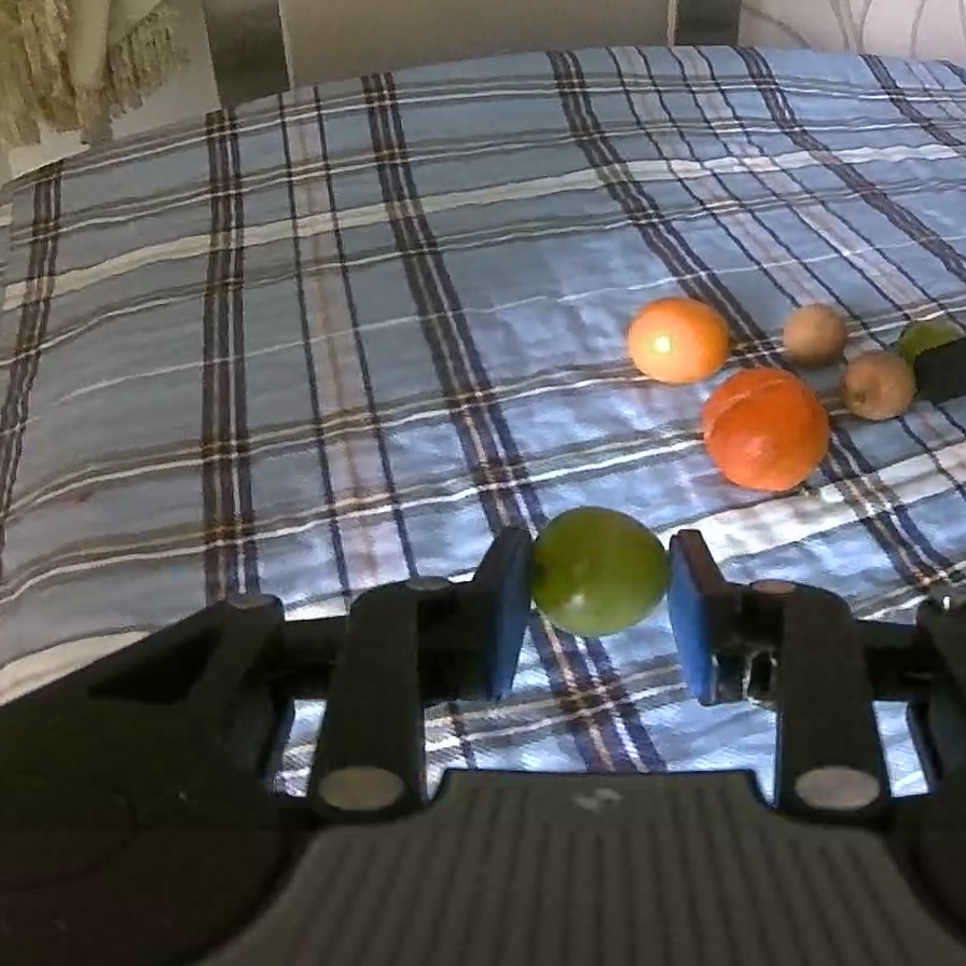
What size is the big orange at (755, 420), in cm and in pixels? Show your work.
True size: about 3.9 cm
Endpoints: (720, 386), (810, 475)
Size in the image = sqrt((810 - 720)^2 + (475 - 386)^2) = 127 px
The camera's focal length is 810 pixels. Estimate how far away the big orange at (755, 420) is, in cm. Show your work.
Distance from the camera = focal length * true size / size in the image = 810 * 3.9 / 127 = 24.9 cm
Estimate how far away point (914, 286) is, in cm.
33.9
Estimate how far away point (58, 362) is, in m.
0.288
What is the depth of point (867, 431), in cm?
26.8
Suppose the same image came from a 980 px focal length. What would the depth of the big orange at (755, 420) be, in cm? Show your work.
Distance from the camera = focal length * true size / size in the image = 980 * 3.9 / 127 = 30.1 cm
